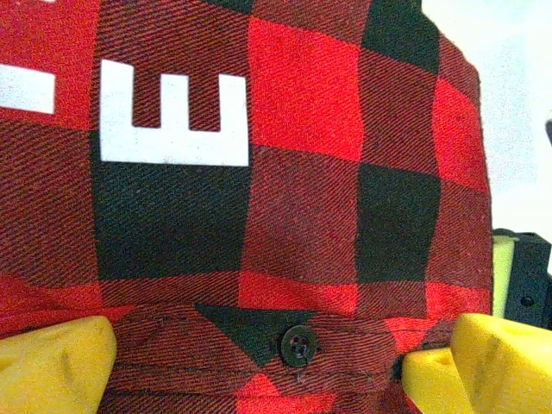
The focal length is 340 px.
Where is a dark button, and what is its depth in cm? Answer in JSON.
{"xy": [297, 345], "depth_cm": 10.5}
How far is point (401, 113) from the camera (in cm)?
11.9
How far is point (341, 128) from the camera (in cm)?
10.8
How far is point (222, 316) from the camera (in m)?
0.10
